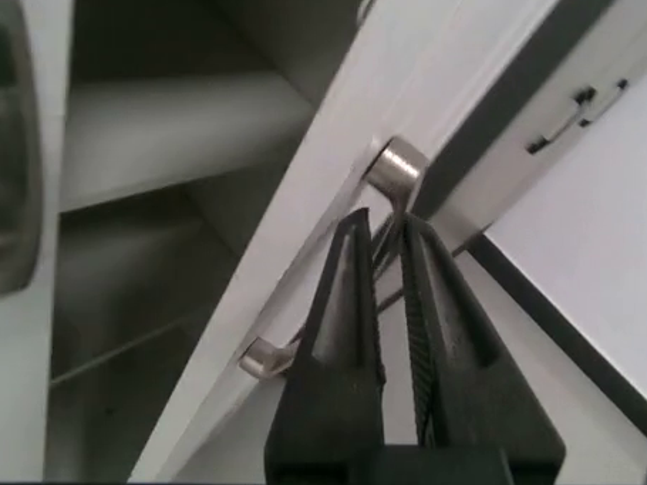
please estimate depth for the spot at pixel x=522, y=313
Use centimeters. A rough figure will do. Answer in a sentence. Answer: The spot at pixel x=522, y=313 is at a depth of 107 centimeters.
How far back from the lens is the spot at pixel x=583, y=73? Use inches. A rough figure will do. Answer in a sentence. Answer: Looking through the camera, the spot at pixel x=583, y=73 is about 20 inches away.
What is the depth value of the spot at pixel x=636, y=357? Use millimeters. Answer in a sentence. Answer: The camera is separated from the spot at pixel x=636, y=357 by 956 millimeters.
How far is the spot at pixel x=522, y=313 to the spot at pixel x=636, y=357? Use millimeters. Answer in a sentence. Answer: The spot at pixel x=636, y=357 lies at a distance from the spot at pixel x=522, y=313 of about 249 millimeters.
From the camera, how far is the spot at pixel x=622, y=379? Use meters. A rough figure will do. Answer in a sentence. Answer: The distance from the camera to the spot at pixel x=622, y=379 is 0.97 meters.
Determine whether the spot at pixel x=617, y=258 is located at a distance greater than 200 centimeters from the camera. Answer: no
